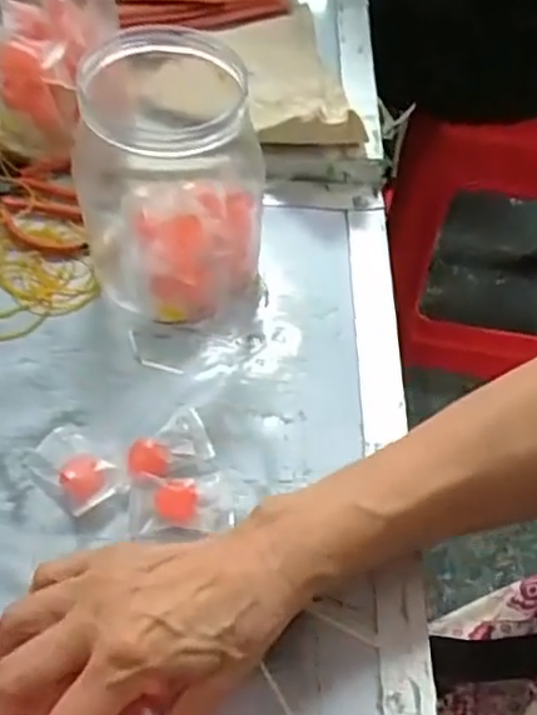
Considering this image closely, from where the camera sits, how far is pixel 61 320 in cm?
45.5

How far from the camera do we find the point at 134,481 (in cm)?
38.6

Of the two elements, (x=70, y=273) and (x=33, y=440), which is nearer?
(x=33, y=440)

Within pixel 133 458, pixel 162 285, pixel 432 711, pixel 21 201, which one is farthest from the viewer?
pixel 21 201

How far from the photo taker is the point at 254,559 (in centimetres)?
32.1

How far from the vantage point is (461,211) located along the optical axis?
1275 millimetres

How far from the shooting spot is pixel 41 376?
0.434 metres

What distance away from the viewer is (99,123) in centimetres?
37.3

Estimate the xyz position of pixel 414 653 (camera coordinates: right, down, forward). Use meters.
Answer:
(0.069, 0.139, 0.339)

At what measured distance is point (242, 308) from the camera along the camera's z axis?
1.520 ft

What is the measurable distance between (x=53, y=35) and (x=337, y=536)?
37.6 cm

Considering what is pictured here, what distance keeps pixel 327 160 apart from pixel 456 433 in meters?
0.256

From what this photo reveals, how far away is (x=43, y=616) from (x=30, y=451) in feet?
0.356

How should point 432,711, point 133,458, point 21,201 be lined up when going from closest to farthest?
point 432,711 → point 133,458 → point 21,201

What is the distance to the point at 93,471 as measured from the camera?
15.20 inches

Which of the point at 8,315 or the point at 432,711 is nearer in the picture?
the point at 432,711

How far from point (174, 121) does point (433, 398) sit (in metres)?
0.703

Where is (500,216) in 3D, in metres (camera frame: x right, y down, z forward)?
(0.395, -0.237, 1.293)

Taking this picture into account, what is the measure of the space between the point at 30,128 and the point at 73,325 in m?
0.150

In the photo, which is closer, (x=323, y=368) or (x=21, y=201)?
(x=323, y=368)

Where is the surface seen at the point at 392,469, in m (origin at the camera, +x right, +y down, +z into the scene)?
(0.057, 0.052, 0.341)

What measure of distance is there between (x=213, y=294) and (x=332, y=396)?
0.314 ft

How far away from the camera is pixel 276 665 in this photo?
33.7cm
